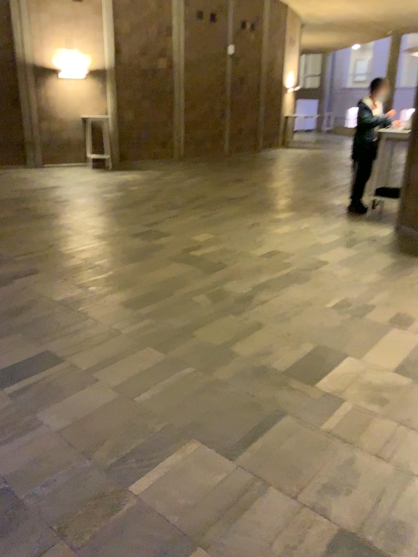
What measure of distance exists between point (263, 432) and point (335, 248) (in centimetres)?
317

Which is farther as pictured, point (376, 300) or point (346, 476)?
point (376, 300)

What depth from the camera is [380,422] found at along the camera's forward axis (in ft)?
7.42

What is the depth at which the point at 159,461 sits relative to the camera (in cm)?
199

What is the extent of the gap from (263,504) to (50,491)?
0.83 m

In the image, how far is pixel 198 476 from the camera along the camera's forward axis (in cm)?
191

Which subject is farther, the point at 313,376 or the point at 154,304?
the point at 154,304

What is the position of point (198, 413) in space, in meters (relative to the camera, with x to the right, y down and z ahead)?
(-0.05, 0.70, 2.31)

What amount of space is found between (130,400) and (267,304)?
1496 mm

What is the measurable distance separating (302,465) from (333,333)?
1302 millimetres

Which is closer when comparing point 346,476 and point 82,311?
point 346,476

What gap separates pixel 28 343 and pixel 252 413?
4.92 feet

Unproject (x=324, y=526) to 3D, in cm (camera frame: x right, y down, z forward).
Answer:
(42, 93, 169)

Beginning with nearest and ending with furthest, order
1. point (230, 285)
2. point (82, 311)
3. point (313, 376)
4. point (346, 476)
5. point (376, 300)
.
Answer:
1. point (346, 476)
2. point (313, 376)
3. point (82, 311)
4. point (376, 300)
5. point (230, 285)

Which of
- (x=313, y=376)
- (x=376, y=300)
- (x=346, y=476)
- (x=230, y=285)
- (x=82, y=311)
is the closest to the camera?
(x=346, y=476)

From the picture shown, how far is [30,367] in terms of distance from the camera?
265 cm

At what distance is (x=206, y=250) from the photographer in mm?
4785

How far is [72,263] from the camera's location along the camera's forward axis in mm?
4352

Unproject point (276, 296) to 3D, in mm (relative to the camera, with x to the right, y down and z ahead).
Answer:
(547, 188, 3705)

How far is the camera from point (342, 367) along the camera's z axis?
272cm

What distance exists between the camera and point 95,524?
1.68 meters

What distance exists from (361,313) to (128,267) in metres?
2.08

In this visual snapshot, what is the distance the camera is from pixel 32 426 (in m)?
2.18
